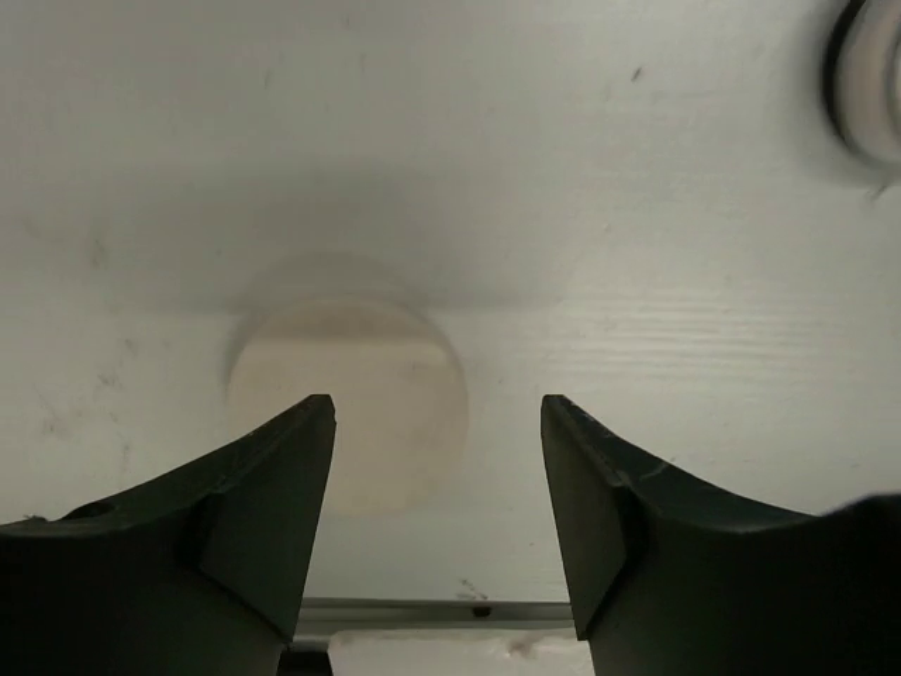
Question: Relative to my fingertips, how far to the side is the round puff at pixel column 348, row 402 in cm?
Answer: 3.4 cm left.

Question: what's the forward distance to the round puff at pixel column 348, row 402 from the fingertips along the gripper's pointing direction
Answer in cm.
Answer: 3.2 cm.

